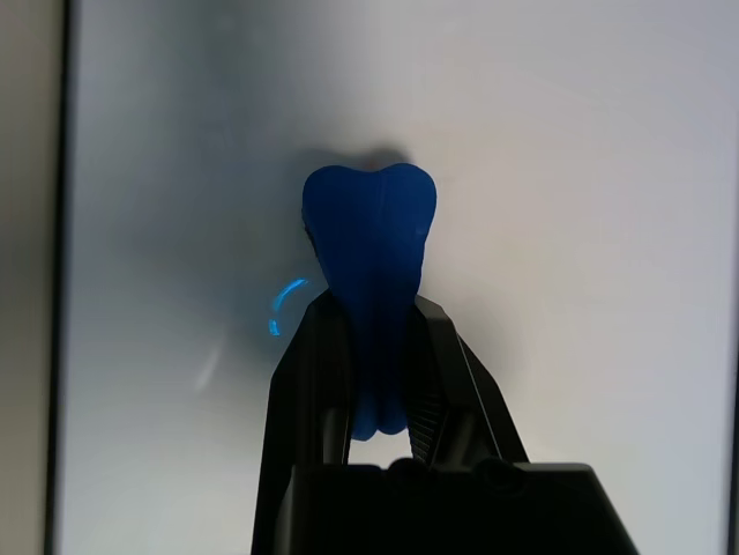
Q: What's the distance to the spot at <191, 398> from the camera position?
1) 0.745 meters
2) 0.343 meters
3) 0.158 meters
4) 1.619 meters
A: 3
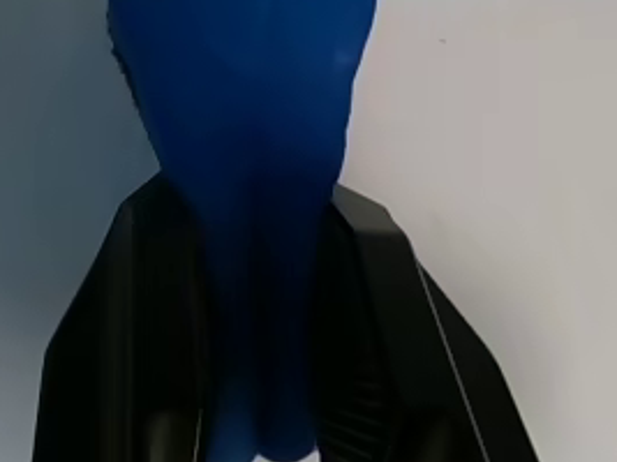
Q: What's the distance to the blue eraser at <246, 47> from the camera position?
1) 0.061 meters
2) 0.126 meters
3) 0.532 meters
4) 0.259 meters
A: 2
